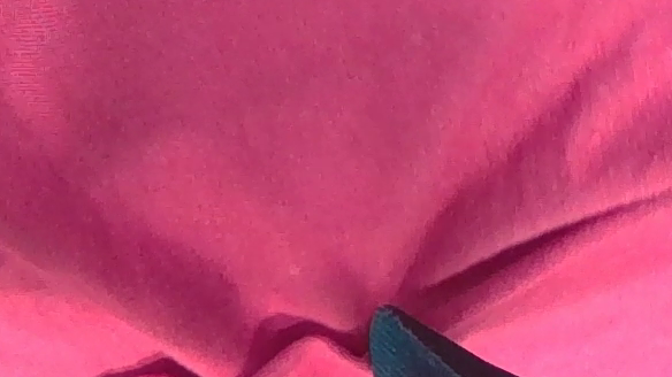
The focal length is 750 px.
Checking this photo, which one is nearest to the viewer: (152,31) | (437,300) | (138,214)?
(152,31)

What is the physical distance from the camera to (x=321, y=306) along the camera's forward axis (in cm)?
16.5

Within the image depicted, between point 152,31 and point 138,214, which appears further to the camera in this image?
point 138,214

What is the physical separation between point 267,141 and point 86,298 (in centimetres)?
5.5

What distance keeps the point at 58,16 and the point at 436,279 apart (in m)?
0.092

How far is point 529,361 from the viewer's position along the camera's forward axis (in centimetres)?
18.0

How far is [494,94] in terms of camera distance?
0.440 feet

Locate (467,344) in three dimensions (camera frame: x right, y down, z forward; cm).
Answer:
(2.8, 3.5, 17.3)

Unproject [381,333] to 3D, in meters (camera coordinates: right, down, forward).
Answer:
(0.008, 0.028, 0.149)

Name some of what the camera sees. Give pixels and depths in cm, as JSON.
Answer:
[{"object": "red shirt", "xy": [226, 68], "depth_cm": 12.5}]

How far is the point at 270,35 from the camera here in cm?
12.2

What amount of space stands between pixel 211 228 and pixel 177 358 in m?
0.040

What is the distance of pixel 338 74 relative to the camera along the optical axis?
12.8 centimetres

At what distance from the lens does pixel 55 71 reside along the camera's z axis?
0.398 ft

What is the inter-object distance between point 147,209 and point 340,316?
5.1 cm

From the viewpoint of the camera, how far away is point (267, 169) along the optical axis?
0.140 m

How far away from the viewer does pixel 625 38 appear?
5.11 inches

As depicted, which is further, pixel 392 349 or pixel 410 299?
pixel 410 299
